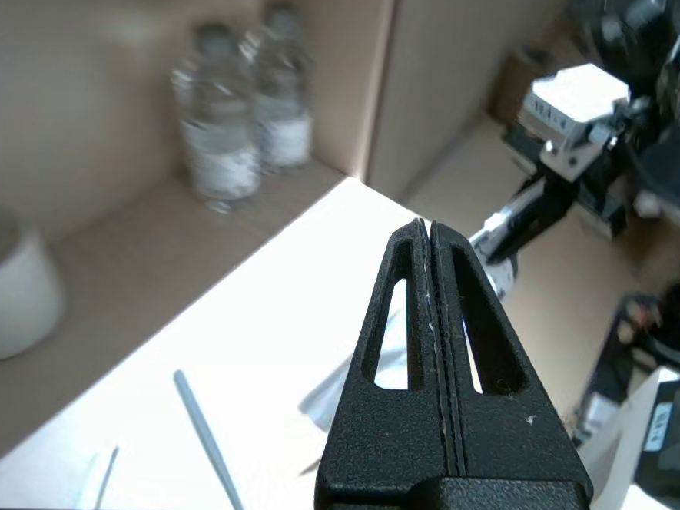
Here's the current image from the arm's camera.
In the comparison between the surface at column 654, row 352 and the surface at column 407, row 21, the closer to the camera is the surface at column 407, row 21.
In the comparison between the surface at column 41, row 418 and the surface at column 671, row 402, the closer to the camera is the surface at column 671, row 402.
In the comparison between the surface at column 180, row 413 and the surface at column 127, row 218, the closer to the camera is the surface at column 180, row 413.
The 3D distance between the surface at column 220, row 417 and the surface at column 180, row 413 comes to 3.2 cm.
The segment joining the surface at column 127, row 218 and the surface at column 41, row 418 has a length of 21.0 cm.
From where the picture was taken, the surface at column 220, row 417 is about 39.4 cm away.
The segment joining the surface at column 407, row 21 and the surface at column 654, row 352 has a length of 52.4 cm.
